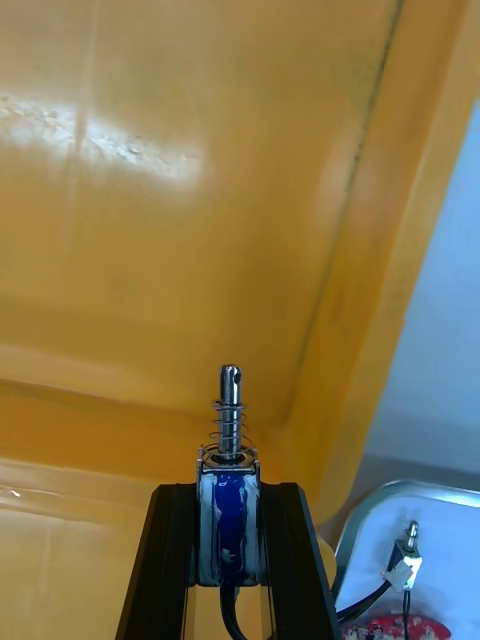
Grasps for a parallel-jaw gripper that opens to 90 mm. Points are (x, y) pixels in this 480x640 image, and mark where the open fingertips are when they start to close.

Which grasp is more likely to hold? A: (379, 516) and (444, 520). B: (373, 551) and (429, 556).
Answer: B

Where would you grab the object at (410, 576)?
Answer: [[378, 550], [424, 556]]

